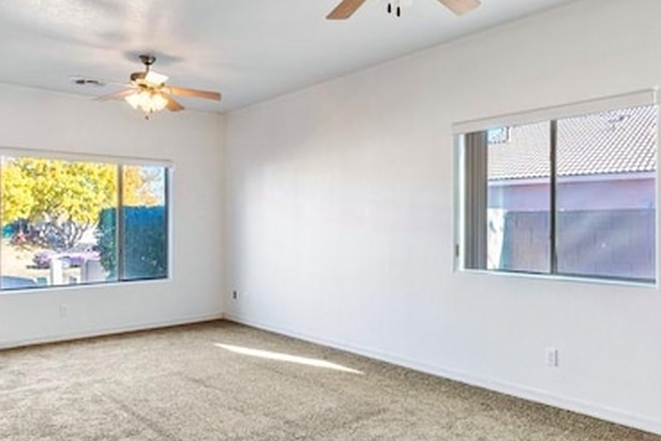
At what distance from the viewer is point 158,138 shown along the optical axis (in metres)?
6.83

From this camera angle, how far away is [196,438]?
3315 millimetres

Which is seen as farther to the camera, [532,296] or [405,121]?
[405,121]

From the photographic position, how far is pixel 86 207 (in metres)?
6.49

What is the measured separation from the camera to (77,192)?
6413 mm

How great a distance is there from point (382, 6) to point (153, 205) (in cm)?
422

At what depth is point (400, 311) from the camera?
4920mm

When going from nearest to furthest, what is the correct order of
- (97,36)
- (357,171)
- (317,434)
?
(317,434) < (97,36) < (357,171)

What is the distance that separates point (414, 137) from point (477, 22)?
109 cm

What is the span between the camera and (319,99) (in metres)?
5.82

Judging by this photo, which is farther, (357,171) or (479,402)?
(357,171)

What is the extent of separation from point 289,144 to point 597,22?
3.47 metres

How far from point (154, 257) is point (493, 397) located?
4472mm

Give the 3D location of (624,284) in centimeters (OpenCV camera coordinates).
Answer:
(181, 39, 343)

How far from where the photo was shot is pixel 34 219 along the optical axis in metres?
6.17

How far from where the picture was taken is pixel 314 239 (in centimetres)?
591

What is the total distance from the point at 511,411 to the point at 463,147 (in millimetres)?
1996

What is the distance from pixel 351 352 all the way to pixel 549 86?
2947mm

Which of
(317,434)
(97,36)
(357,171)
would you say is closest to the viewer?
(317,434)

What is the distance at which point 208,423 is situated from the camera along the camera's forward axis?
3545 mm

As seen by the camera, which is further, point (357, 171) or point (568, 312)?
point (357, 171)

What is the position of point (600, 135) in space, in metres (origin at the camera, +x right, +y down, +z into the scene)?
(1.76, -0.55, 3.62)

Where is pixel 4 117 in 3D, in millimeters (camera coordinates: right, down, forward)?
(-3222, -1018, 5829)
